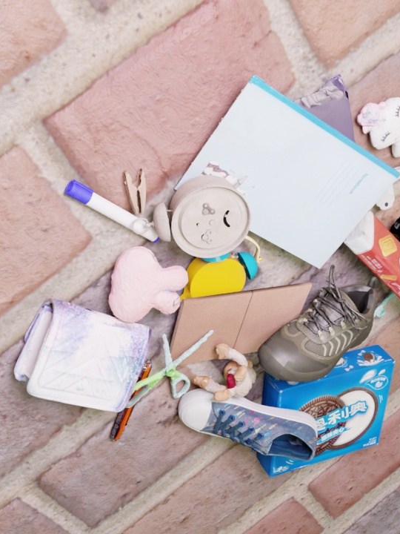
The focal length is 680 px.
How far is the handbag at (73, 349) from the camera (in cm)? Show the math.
Opposite edges: (25, 337), (141, 371)
True size ≈ 16.5 cm
Size in the image = sqrt((141 - 25)^2 + (371 - 337)^2) = 121 px
Distance = focal length * true size / size in the image = 680 * 16.5 / 121 = 92.7 cm
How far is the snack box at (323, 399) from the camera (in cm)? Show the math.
Opposite edges: (262, 402), (394, 365)
True size ≈ 24.3 cm
Size in the image = sqrt((394 - 262)^2 + (402 - 365)^2) = 137 px
Distance = focal length * true size / size in the image = 680 * 24.3 / 137 = 120.6 cm
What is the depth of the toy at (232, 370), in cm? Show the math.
Opposite edges: (214, 348), (256, 378)
True size ≈ 7.9 cm
Size in the image = sqrt((256 - 214)^2 + (378 - 348)^2) = 52 px
Distance = focal length * true size / size in the image = 680 * 7.9 / 52 = 103.3 cm
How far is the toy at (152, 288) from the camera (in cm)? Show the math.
Opposite edges: (110, 282), (187, 282)
True size ≈ 10.4 cm
Size in the image = 187 - 110 = 77 px
Distance = focal length * true size / size in the image = 680 * 10.4 / 77 = 91.8 cm
